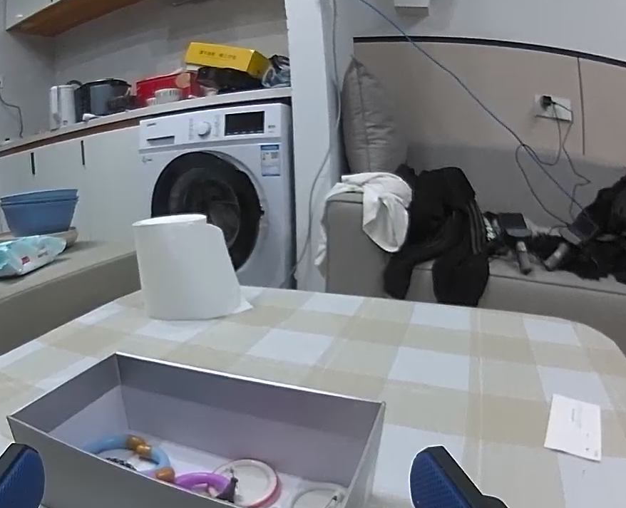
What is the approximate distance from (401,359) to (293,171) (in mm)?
1163

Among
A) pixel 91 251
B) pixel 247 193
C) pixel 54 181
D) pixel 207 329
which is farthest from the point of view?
pixel 54 181

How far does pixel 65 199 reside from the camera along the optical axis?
739mm

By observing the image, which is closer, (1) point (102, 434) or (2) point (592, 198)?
(1) point (102, 434)

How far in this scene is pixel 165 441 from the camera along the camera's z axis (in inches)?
10.37

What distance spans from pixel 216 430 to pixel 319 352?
0.632 feet

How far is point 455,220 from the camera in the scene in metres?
1.306

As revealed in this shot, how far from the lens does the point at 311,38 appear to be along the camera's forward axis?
1.359 metres

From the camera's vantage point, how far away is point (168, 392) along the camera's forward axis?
0.256m

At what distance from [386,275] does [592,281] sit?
0.622 meters

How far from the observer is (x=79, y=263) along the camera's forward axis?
2.042 feet

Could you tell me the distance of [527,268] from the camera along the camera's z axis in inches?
44.53

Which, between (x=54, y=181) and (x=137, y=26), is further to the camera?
(x=137, y=26)

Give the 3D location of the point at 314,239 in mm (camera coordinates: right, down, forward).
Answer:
(4, -48, 1493)

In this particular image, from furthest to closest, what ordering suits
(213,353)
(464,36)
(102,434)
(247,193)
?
(464,36) > (247,193) > (213,353) > (102,434)

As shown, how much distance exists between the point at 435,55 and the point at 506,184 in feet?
2.031

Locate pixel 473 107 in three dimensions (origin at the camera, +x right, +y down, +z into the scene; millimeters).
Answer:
(687, -623, 1691)

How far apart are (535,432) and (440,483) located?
0.836 feet

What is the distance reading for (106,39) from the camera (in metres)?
2.166

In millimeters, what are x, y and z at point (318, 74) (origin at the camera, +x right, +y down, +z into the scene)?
(38, -599, 1383)

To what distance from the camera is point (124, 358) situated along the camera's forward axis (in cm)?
26.1

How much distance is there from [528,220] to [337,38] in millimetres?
918
